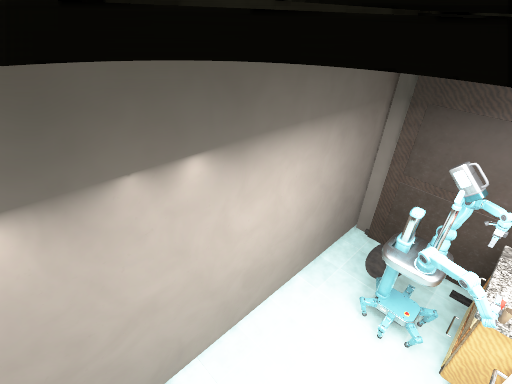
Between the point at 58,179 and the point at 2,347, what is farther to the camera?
the point at 2,347

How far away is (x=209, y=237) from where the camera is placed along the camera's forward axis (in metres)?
1.958

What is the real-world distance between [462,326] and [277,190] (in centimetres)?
208.3

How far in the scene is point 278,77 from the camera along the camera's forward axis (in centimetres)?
178.8

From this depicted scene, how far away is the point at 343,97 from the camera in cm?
243.6

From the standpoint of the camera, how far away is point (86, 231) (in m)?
1.323

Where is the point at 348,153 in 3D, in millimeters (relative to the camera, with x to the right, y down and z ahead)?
(956, -398, 2967)

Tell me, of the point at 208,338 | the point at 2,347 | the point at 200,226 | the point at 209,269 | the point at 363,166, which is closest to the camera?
the point at 2,347

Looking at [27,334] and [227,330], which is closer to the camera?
[27,334]

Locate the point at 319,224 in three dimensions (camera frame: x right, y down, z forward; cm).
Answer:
(70.8, 36.3, 320.1)

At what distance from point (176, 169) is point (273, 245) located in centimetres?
140.2

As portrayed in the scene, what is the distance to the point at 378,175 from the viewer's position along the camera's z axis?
11.691ft

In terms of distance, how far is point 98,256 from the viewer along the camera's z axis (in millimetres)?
1420

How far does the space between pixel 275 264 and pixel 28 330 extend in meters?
1.962

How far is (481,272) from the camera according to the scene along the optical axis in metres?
3.037

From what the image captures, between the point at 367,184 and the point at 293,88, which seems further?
the point at 367,184

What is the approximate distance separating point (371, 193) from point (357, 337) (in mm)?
1775

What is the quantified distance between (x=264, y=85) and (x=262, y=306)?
7.199 ft

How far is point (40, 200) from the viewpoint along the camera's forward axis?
1136 millimetres

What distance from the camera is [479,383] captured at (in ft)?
7.223

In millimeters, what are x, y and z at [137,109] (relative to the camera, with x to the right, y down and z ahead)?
(-519, -361, 1256)

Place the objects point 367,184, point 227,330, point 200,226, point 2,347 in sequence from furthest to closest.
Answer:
point 367,184, point 227,330, point 200,226, point 2,347

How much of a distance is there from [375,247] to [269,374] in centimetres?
213.5
